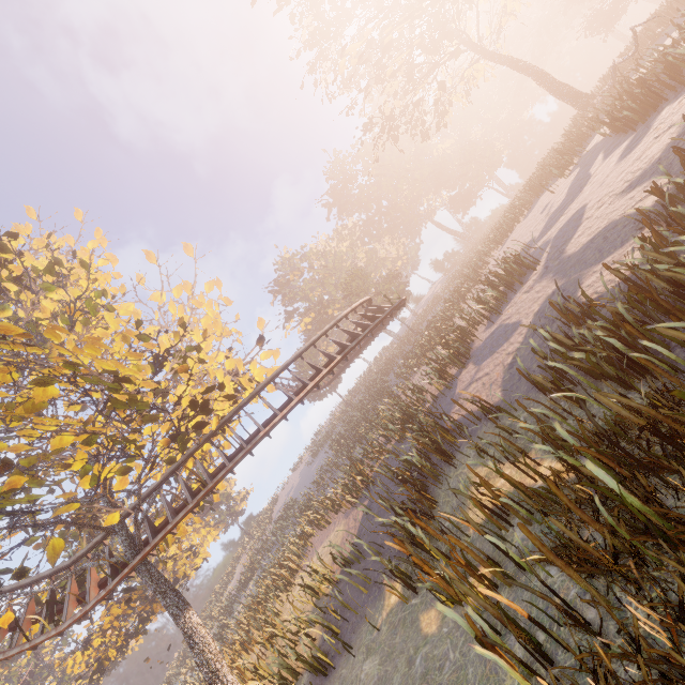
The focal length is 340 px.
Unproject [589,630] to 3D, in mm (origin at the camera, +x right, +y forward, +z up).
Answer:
(2231, 3098, -2609)

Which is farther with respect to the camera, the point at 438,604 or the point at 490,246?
the point at 490,246

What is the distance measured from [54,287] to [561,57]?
8705 cm

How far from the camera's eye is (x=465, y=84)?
30766 mm

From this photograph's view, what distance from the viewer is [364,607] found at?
9102mm

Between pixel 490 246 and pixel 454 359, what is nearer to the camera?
pixel 454 359

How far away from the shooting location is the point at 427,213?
70.9 meters

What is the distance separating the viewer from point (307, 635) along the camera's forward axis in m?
10.6

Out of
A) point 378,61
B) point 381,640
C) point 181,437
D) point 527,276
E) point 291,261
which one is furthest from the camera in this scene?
point 291,261

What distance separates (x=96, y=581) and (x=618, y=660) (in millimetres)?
16431

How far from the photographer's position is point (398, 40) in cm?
2383

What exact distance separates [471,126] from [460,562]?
87872mm

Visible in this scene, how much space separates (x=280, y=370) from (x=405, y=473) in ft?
25.3

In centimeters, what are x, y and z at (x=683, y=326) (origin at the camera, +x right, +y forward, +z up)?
(418, 420, 19)

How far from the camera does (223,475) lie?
12680 millimetres

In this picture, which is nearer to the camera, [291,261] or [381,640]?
[381,640]

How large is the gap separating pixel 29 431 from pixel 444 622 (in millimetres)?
12603

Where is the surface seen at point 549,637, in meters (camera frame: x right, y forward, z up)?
(2.27, 3.75, -3.23)

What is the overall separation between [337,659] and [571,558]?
775 cm

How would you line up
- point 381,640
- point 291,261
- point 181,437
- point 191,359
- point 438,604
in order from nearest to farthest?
point 438,604 → point 381,640 → point 191,359 → point 181,437 → point 291,261

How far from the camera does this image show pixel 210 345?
14805 millimetres

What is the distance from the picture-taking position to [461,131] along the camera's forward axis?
2608 inches

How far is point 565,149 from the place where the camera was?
67.4ft
